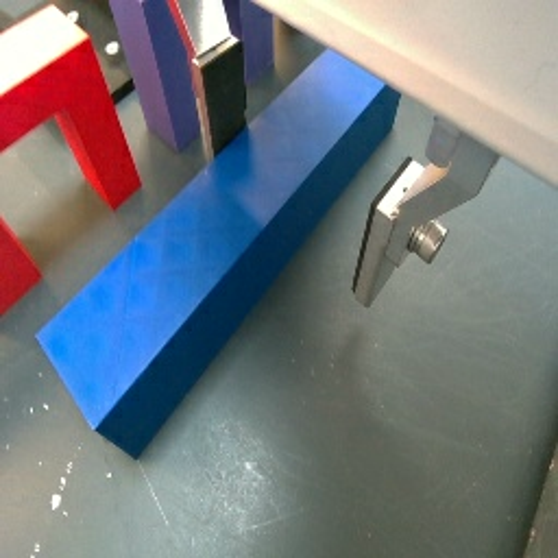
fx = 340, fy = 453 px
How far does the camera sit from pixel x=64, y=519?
5.0 in.
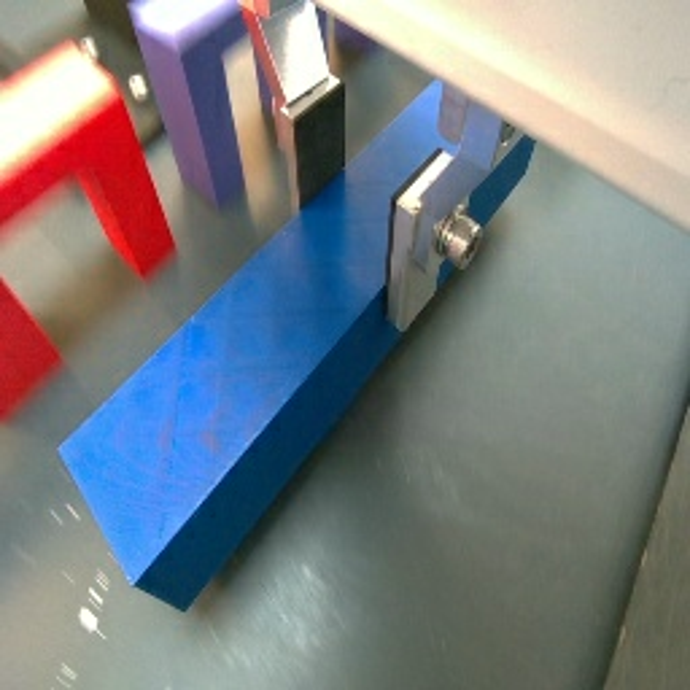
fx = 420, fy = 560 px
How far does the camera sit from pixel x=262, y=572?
5.8 in.
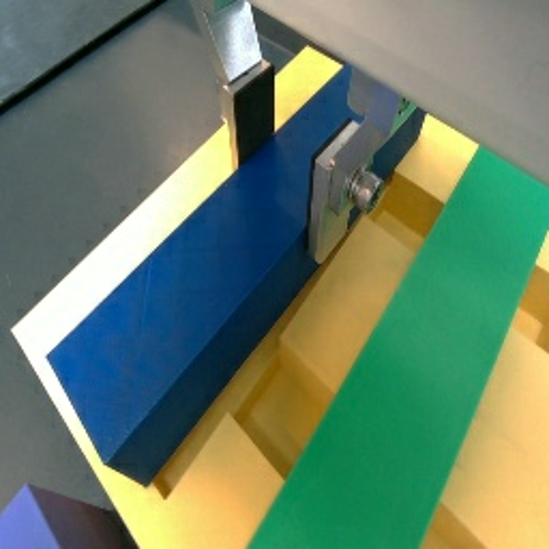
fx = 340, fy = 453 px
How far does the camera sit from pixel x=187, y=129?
11.5 in.
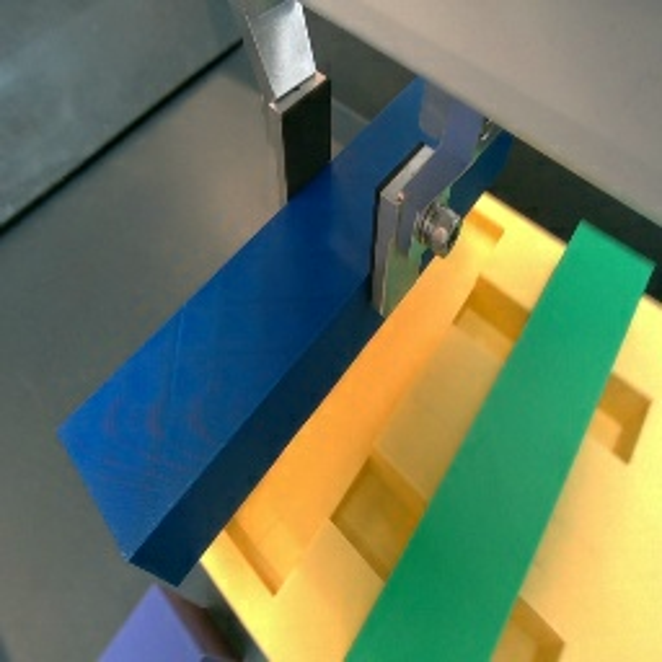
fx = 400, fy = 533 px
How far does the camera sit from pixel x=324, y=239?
5.3 in.
